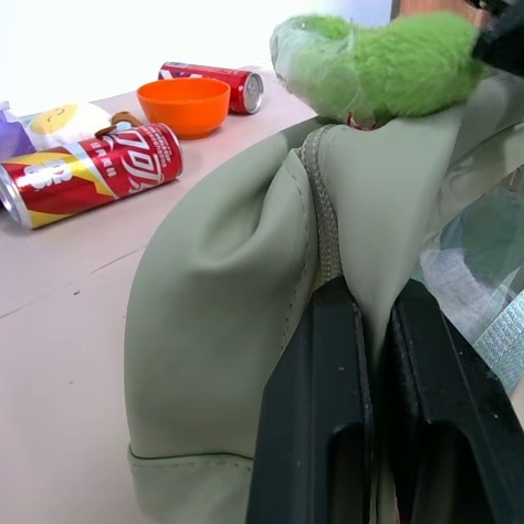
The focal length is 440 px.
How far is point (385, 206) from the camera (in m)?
0.09
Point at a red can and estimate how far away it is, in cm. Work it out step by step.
Position in the image: (83, 176)
Opposite edges: (2, 201), (177, 139)
Apparent size = sqrt((177 - 2)^2 + (201 - 139)^2) = 186 px
Real size: about 14.6 cm
Depth = focal length * real size / apparent size = 440 * 14.6 / 186 = 34.5 cm
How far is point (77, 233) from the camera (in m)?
0.34
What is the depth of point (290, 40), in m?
0.12
